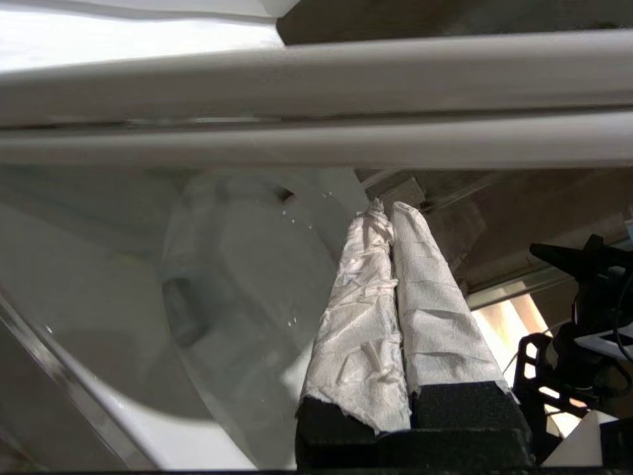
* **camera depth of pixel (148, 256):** 32 centimetres
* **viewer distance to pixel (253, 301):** 55 centimetres
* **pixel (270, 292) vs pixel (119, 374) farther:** pixel (270, 292)
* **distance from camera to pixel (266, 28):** 52 centimetres
